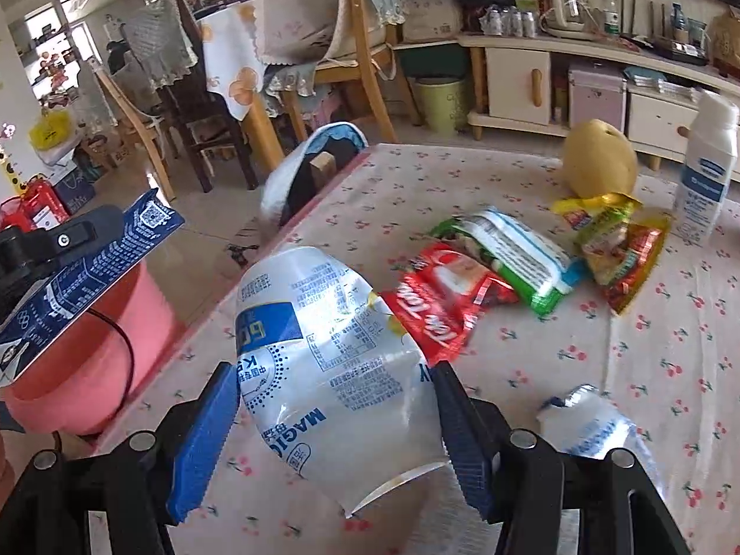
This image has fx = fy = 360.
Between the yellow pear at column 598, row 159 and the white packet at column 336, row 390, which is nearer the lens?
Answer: the white packet
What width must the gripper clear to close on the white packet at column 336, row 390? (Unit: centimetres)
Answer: approximately 5.7 cm
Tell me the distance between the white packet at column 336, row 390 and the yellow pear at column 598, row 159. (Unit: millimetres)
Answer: approximately 296 mm
